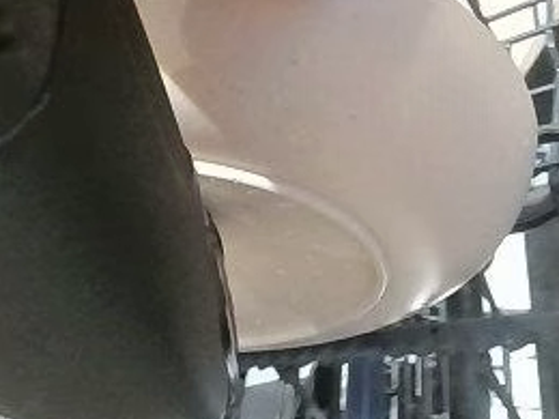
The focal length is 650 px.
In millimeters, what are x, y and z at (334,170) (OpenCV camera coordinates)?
(10, -7, 122)

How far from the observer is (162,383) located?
89mm

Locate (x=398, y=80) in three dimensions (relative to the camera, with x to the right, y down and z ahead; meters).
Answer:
(0.020, -0.023, 0.114)

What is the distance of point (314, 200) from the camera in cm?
12.5

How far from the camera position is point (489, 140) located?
0.442 ft

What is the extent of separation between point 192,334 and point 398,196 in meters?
0.060

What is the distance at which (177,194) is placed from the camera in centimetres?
7.7

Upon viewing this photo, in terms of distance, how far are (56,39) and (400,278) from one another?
0.114m

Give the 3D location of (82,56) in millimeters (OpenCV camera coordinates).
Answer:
(-17, -13, 54)

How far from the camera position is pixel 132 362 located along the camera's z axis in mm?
83

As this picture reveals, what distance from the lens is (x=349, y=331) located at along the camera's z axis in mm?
196

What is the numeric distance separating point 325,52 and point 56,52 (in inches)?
2.50

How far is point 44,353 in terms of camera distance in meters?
0.079

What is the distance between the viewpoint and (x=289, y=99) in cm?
11.1

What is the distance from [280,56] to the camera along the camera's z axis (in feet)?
0.350

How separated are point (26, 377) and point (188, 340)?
0.070 feet
